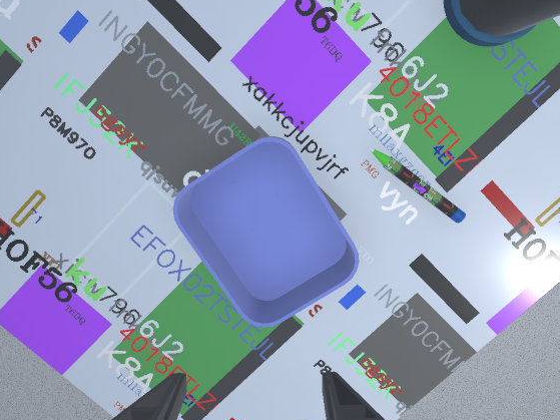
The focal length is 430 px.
(1) what is distance of the point at x=365, y=135 to the camera
Give it in cm. Round it. Answer in a sentence.
Solution: The z-distance from the camera to the point at x=365, y=135 is 41 cm.
(2) So how far is the point at x=127, y=375 from the bin at x=266, y=232 (cm)? Round it. Answer in a sentence.
Solution: The real-world distance between the point at x=127, y=375 and the bin at x=266, y=232 is approximately 22 cm.
(3) How long would a straight line from the point at x=139, y=241 to the marker at x=420, y=186 be (cm)? Round it. Answer in a sentence.
Solution: A straight line from the point at x=139, y=241 to the marker at x=420, y=186 would be 28 cm long.
(4) how far between the point at x=465, y=400 and the point at x=439, y=89
Give it in cm. Round it. Answer in a sentence.
Solution: The actual distance between the point at x=465, y=400 and the point at x=439, y=89 is close to 104 cm.
(5) Camera-to-point at x=465, y=400 range (cm)? Round it. Use a full sentence.
Solution: The distance from the camera to the point at x=465, y=400 comes out to 115 cm.
